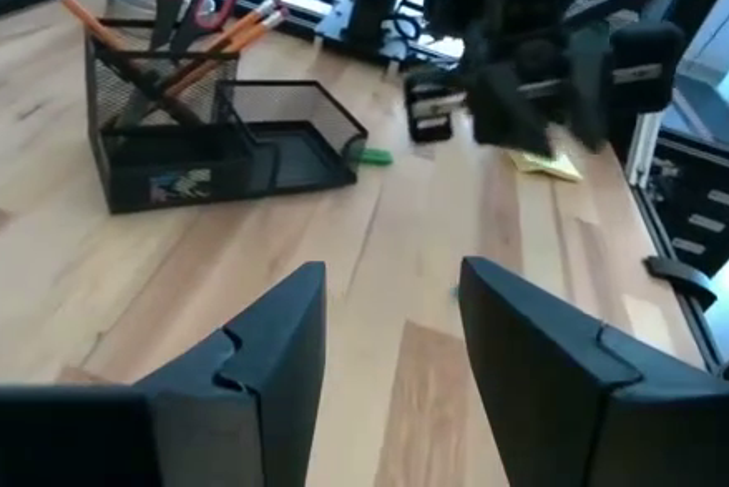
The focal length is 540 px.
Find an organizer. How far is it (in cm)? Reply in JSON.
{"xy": [283, 143], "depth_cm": 50.5}
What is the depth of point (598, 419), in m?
0.06
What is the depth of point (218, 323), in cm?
32.7
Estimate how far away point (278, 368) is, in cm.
6.5
